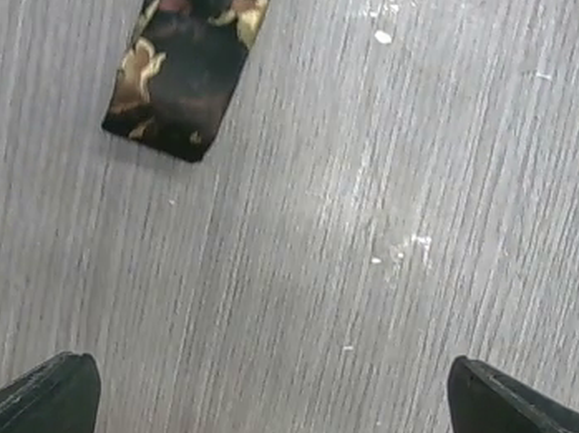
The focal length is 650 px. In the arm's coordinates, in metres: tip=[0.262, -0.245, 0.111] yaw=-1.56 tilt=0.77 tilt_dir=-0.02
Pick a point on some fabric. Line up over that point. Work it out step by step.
Fabric: pixel (206, 2)
Spot straight below the gripper: (268, 313)
Gap right in the image ≈ -0.019 m
Gap up in the image ≈ 0.104 m
Image right, in the arm's axes = (cos(yaw), sin(yaw)) = (cos(-1.56), sin(-1.56)) = (0.011, -1.000)
Image up, in the arm's axes = (-sin(yaw), cos(yaw)) = (1.000, 0.011)
Move = gap right * image right + gap up * image up = -0.019 * (0.011, -1.000) + 0.104 * (1.000, 0.011) = (0.104, 0.020) m
Target = tip + move = (0.262, -0.245) + (0.104, 0.020) = (0.366, -0.225) m
Length of the move = sqrt(0.104^2 + 0.020^2) = 0.106 m
Lined up to begin with (within 0.02 m)? 0.106 >= 0.02, so no
